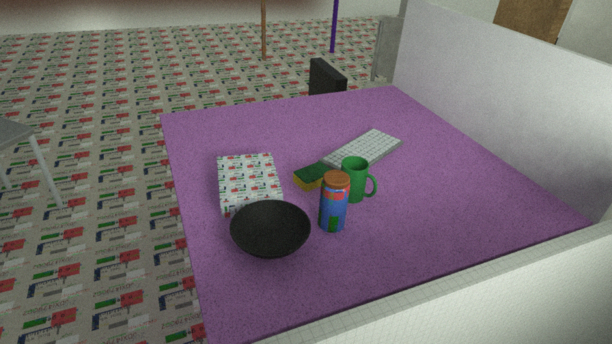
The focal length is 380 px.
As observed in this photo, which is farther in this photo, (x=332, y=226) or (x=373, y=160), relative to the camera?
(x=373, y=160)

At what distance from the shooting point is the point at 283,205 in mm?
945

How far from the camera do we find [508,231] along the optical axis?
977 mm

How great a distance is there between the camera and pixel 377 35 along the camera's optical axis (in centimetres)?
221.7

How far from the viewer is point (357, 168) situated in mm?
1049

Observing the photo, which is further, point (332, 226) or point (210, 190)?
point (210, 190)

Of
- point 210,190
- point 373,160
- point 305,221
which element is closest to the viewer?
point 305,221

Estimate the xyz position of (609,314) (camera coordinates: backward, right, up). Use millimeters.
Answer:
(-727, 583, -275)

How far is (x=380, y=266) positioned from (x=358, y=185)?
231 millimetres

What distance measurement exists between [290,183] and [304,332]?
751mm

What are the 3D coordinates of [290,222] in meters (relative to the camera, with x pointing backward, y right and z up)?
(-0.934, -0.038, -0.125)

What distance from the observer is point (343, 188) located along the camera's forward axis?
0.859 meters

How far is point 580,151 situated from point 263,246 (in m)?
0.878

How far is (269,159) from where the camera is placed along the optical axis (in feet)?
3.567

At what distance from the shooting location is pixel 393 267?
85.9cm

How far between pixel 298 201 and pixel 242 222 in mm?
182

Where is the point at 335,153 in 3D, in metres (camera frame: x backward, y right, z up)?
(-1.206, 0.095, 0.058)

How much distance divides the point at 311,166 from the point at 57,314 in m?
1.189

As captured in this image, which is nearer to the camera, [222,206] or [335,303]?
[335,303]

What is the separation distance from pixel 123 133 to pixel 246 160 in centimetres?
187.7

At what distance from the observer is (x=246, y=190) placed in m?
0.965

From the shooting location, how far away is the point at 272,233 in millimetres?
922

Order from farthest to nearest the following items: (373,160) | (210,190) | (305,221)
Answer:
1. (373,160)
2. (210,190)
3. (305,221)
